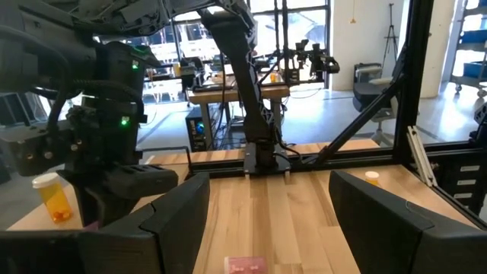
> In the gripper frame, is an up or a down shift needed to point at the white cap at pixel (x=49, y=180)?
Shift down.
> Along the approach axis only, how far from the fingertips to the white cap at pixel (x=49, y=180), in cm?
16.8 centimetres ahead.
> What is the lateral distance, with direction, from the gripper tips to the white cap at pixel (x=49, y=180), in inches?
Roughly 10.0 inches left.
